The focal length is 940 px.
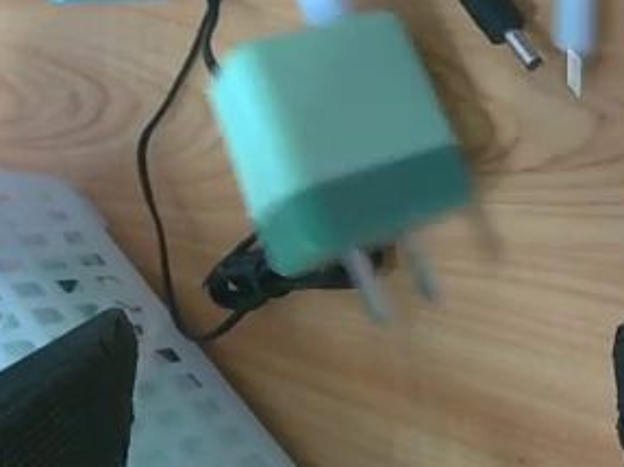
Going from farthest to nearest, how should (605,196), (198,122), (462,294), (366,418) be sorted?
(198,122) → (366,418) → (462,294) → (605,196)

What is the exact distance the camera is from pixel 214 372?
277 mm

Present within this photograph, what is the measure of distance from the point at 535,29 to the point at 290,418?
139mm

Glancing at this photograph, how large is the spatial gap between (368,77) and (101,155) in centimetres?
14.4

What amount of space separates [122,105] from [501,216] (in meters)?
0.144

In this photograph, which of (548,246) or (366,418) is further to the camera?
(366,418)

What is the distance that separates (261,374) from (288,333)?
2.1 centimetres

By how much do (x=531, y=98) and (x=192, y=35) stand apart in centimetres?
11.3

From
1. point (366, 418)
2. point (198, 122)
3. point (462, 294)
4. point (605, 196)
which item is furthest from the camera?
point (198, 122)

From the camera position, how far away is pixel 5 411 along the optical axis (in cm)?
10.4

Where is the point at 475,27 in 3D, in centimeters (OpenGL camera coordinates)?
(3.4, 4.3, -19.4)

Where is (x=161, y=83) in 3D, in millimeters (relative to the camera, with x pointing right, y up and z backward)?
(-44, 44, -279)

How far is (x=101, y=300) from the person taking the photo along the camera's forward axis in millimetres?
276

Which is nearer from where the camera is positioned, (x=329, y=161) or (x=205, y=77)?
(x=329, y=161)

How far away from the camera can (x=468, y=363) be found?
8.56 inches

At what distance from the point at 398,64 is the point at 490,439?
9.0 centimetres

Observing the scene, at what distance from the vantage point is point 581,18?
0.172 m

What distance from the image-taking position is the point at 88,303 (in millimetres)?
272

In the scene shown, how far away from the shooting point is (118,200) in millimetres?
311

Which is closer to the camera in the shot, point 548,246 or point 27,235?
point 548,246

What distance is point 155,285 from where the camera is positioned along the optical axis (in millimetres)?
304

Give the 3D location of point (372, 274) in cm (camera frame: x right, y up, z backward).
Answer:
(1.5, -1.0, -23.0)

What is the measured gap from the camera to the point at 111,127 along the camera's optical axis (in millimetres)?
304
